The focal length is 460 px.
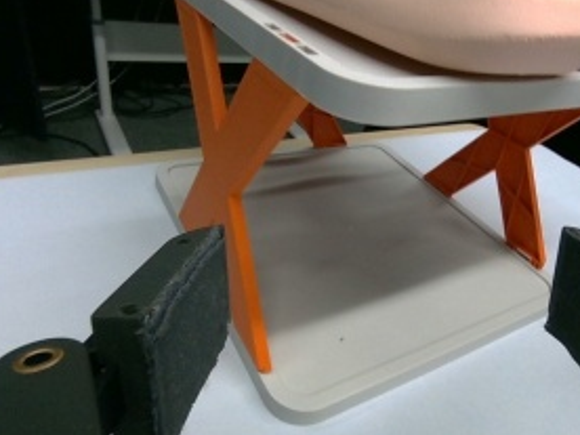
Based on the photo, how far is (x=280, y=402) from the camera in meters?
0.227

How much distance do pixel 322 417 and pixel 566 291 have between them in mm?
172

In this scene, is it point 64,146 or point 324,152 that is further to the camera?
point 64,146

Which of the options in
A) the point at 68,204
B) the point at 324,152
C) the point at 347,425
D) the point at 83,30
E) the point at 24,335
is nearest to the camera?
the point at 347,425

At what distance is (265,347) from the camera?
0.238 m

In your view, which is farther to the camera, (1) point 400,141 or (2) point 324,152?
(1) point 400,141

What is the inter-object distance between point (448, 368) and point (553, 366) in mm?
74

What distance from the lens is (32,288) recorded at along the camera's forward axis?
288mm

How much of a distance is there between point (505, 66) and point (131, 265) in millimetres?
256

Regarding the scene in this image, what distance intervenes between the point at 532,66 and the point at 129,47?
1973 mm

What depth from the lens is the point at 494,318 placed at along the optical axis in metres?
0.290

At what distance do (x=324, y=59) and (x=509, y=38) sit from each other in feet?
0.185

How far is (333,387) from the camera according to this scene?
23.7 centimetres

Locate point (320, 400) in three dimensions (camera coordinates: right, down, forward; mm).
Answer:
(16, 93, 230)

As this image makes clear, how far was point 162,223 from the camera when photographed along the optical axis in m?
0.352

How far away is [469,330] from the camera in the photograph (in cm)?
27.8

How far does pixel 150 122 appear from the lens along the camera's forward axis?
201.3cm

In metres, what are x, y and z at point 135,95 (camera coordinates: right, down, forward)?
(-0.702, -0.563, 2.228)

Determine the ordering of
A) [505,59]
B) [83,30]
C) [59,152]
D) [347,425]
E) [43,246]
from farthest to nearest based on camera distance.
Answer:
[83,30] → [59,152] → [43,246] → [347,425] → [505,59]

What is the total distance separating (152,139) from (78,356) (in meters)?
1.932

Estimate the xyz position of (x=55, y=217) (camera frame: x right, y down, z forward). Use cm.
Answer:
(-16.3, 0.0, 34.5)

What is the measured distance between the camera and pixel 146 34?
1.879 metres
